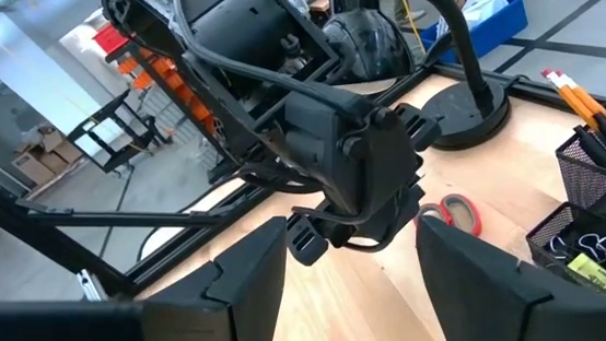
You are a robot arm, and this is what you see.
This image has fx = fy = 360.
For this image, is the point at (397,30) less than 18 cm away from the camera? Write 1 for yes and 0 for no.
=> 0
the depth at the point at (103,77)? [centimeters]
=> 470.6 cm
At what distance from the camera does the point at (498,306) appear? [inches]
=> 2.5 in
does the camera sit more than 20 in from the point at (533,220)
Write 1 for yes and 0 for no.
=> 0
